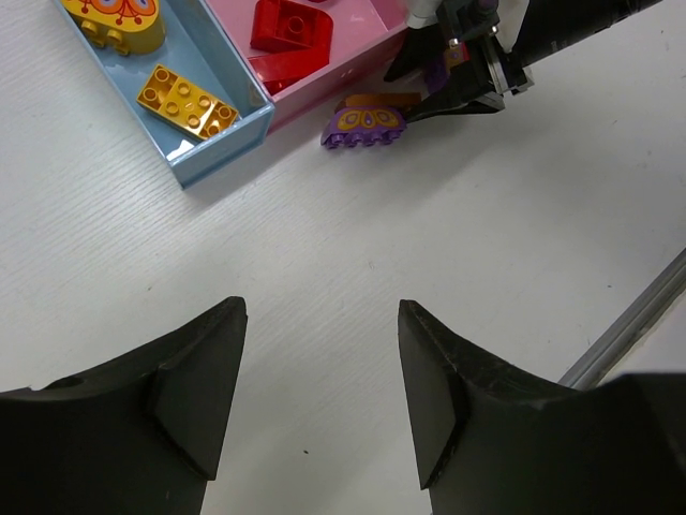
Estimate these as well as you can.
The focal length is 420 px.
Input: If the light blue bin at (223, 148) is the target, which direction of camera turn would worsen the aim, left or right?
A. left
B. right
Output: B
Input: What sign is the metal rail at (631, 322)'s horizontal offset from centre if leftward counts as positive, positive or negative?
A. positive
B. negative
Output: B
